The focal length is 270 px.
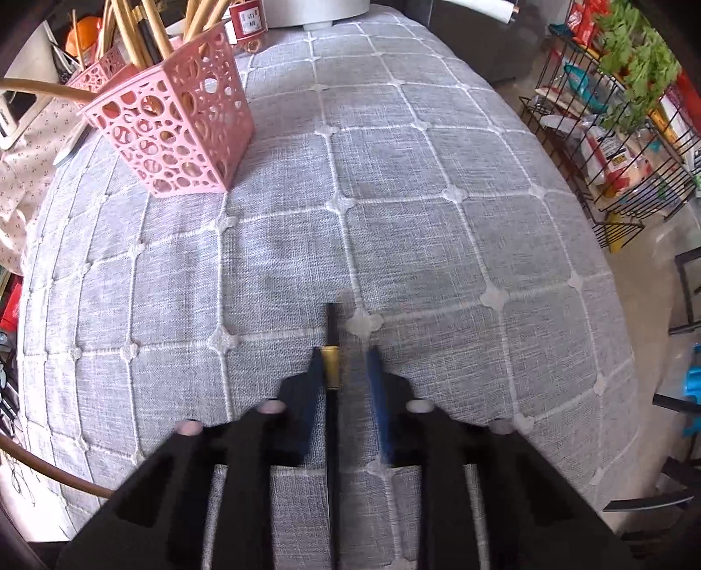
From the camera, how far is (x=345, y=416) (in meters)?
0.114

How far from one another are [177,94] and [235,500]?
15.2 centimetres

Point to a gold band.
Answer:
(331, 364)

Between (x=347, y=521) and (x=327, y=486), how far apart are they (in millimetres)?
23

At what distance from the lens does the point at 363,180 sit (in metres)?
0.155

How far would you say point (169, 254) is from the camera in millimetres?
143

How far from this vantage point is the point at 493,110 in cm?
18.2

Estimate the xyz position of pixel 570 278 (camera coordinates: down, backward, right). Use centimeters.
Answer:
(-0.7, -12.9, 14.5)

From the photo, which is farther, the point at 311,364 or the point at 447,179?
the point at 447,179

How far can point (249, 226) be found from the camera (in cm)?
14.7

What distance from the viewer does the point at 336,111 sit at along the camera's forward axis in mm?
178

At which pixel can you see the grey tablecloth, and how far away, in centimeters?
(416, 196), 15.1 centimeters

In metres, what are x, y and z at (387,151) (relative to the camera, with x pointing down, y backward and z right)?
(-0.093, -0.163, 0.028)

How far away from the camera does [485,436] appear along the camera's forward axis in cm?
6.4

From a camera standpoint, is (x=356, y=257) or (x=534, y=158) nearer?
(x=356, y=257)

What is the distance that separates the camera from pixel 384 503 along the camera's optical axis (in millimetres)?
97

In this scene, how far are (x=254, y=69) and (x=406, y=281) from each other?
0.278 metres

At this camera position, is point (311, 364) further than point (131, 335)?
No

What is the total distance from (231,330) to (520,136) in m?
0.266
